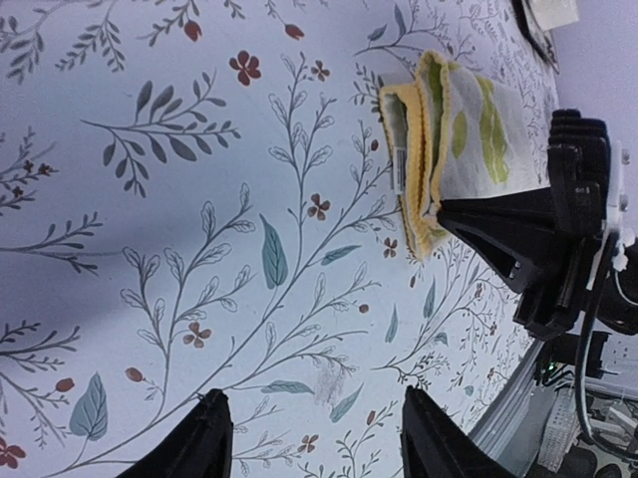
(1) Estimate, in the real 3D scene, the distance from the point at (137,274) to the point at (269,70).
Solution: approx 4.4in
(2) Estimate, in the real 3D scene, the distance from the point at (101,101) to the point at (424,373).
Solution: approx 10.8in
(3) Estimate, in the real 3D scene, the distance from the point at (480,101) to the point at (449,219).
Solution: approx 4.9in
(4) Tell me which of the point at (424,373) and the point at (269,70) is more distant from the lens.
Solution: The point at (424,373).
